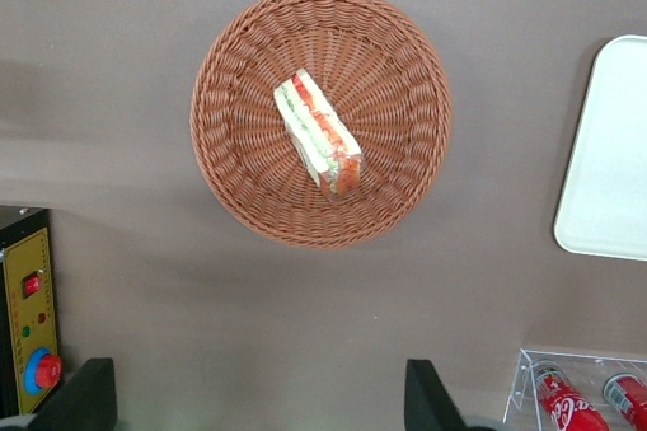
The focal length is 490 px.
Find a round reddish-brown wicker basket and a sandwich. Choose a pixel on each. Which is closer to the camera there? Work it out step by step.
Round reddish-brown wicker basket: pixel (235, 151), depth ≈ 60.6 cm
Sandwich: pixel (318, 135), depth ≈ 50.6 cm
Depths: 50.6 < 60.6
Closer to the camera: sandwich
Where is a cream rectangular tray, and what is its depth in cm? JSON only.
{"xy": [642, 151], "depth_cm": 59.6}
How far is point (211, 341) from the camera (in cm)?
69.1
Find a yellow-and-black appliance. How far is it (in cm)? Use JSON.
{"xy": [18, 304], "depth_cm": 58.3}
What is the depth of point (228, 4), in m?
0.578
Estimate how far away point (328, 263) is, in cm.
65.4
